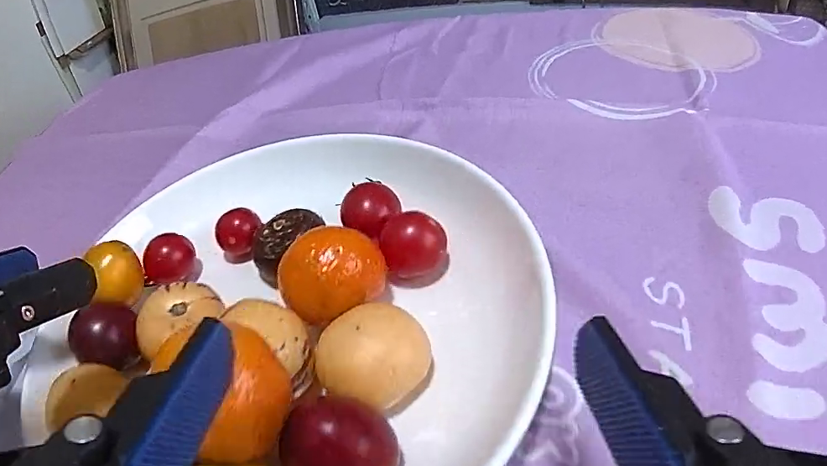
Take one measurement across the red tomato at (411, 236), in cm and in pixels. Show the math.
Physical size: about 3.0 cm
Opposite edges: (403, 212), (424, 275)
Size in pixels = sqrt((424 - 403)^2 + (275 - 212)^2) = 66 px
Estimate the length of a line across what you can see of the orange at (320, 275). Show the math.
Physical size: about 4.5 cm
Opposite edges: (282, 296), (376, 245)
Size in pixels = sqrt((376 - 282)^2 + (296 - 245)^2) = 107 px
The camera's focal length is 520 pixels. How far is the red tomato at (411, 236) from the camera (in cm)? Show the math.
Distance = focal length * physical size / size in pixels = 520 * 3.0 / 66 = 23.6 cm
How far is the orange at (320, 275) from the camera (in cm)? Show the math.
Distance = focal length * physical size / size in pixels = 520 * 4.5 / 107 = 21.9 cm
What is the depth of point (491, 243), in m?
0.230
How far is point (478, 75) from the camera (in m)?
0.422
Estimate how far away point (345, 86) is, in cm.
45.1
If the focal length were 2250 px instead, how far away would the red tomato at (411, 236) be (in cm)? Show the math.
Distance = focal length * physical size / size in pixels = 2250 * 3.0 / 66 = 102.3 cm
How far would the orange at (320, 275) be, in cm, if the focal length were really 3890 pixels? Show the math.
Distance = focal length * physical size / size in pixels = 3890 * 4.5 / 107 = 163.6 cm
